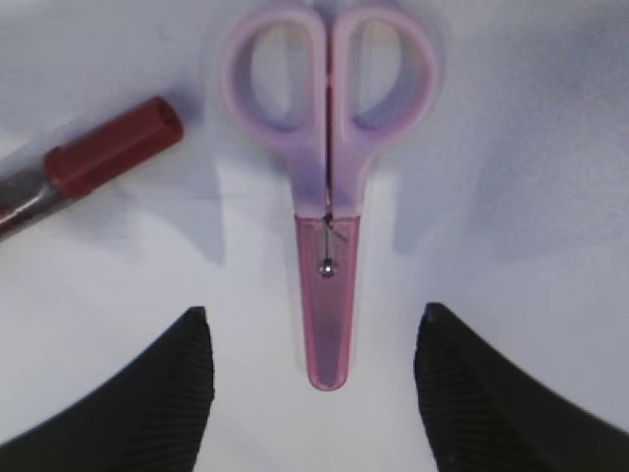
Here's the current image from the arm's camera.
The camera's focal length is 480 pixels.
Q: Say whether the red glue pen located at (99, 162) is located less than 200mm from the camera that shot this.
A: yes
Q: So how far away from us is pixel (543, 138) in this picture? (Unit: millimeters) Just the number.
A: 129
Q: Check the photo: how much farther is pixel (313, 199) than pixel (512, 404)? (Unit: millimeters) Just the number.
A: 58
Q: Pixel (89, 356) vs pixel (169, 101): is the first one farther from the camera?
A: yes
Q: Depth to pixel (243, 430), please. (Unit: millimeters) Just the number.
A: 183
